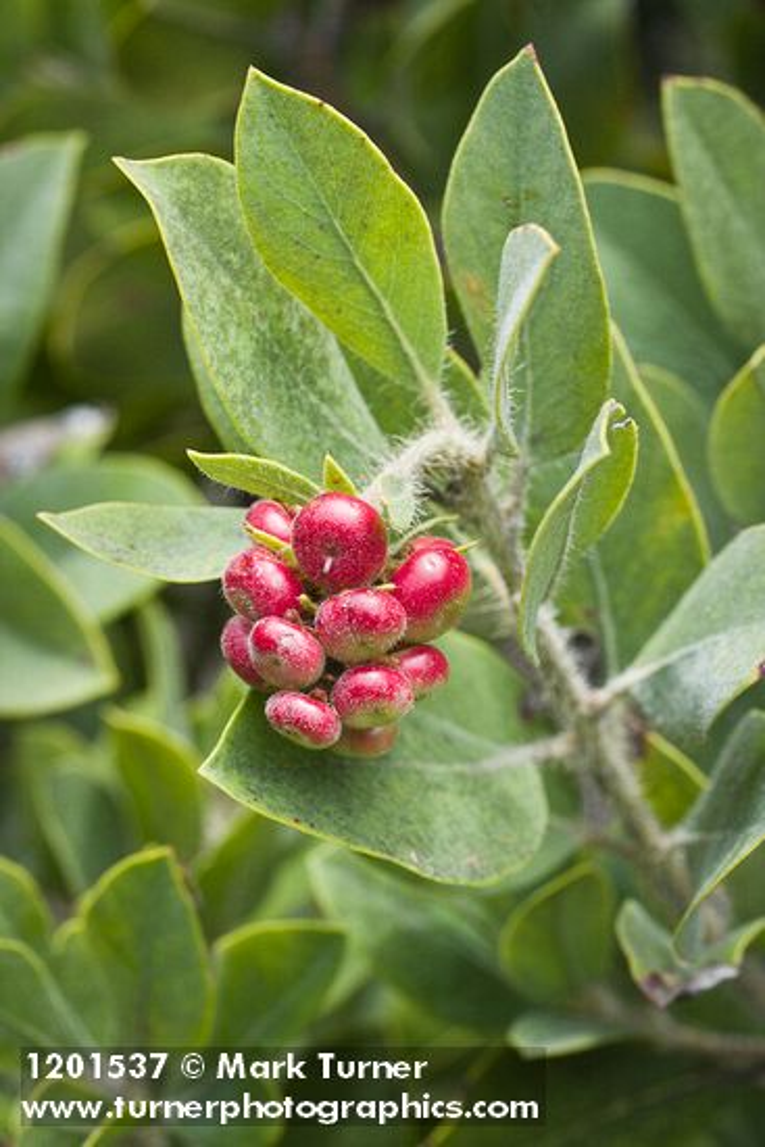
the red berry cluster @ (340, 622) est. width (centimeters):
2.4
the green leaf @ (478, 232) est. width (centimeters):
1.4
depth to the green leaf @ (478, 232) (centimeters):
24.4
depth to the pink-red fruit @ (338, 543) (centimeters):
21.8
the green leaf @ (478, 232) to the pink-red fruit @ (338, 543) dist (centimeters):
4.3
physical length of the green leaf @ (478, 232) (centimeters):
3.7
